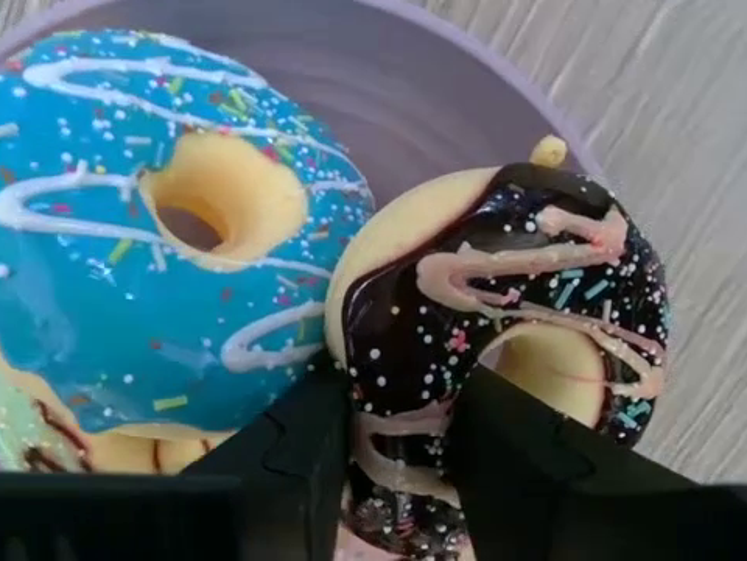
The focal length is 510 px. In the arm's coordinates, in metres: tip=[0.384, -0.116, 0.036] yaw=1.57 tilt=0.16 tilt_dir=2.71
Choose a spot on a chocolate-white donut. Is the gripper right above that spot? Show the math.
Chocolate-white donut: pixel (514, 296)
Spot straight below the gripper: (379, 373)
Gap right in the image ≈ 0.018 m
Gap up in the image ≈ 0.022 m
Image right, in the arm's axes = (cos(yaw), sin(yaw)) = (cos(1.57), sin(1.57)) = (0.001, 1.000)
Image up, in the arm's axes = (-sin(yaw), cos(yaw)) = (-1.000, 0.001)
Move = gap right × image right + gap up × image up = 0.018 × (0.001, 1.000) + 0.022 × (-1.000, 0.001) = (-0.022, 0.018) m
Goal = tip + move = (0.384, -0.116) + (-0.022, 0.018) = (0.362, -0.098) m
Distance to move = √((-0.022)² + 0.018²) = 0.028 m
Lined up (within 0.02 m)? 0.028 ≥ 0.02, so no
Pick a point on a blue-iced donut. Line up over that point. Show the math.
Blue-iced donut: pixel (126, 234)
Spot straight below the gripper: (379, 373)
Gap right in the image ≈ -0.044 m
Gap up in the image ≈ 0.033 m
Image right, in the arm's axes = (cos(yaw), sin(yaw)) = (cos(1.57), sin(1.57)) = (0.001, 1.000)
Image up, in the arm's axes = (-sin(yaw), cos(yaw)) = (-1.000, 0.001)
Move = gap right × image right + gap up × image up = -0.044 × (0.001, 1.000) + 0.033 × (-1.000, 0.001) = (-0.033, -0.044) m
Goal = tip + move = (0.384, -0.116) + (-0.033, -0.044) = (0.351, -0.160) m
Distance to move = √((-0.033)² + (-0.044)²) = 0.055 m
Lined up before the move (within 0.02 m)? 0.055 ≥ 0.02, so no
